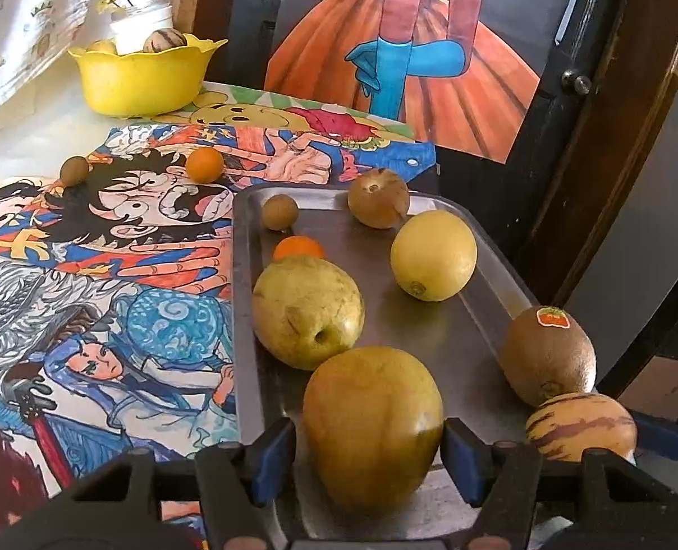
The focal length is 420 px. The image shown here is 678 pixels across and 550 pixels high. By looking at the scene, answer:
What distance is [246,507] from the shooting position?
0.07 m

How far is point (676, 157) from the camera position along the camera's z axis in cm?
52.9

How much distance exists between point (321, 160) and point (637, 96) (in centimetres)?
70.4

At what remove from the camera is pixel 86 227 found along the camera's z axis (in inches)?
10.67

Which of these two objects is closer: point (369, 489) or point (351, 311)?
point (369, 489)

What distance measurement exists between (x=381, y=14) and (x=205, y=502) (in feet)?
2.96

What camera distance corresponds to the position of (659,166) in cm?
57.1

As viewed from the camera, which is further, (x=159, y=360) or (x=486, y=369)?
(x=486, y=369)

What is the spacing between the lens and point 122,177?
34.3 cm

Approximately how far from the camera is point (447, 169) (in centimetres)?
96.3

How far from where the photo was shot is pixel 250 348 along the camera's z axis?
191 millimetres

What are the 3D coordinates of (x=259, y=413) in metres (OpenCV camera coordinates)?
(-0.034, 0.056, 0.163)

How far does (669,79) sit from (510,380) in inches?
29.86

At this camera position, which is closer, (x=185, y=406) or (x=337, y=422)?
(x=337, y=422)

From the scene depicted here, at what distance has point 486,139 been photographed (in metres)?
0.91

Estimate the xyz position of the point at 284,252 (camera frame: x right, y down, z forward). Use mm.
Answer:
(-32, -13, 244)

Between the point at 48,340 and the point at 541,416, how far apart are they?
0.24 m

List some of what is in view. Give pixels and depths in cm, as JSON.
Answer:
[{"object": "tray", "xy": [499, 273], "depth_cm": 30.0}]
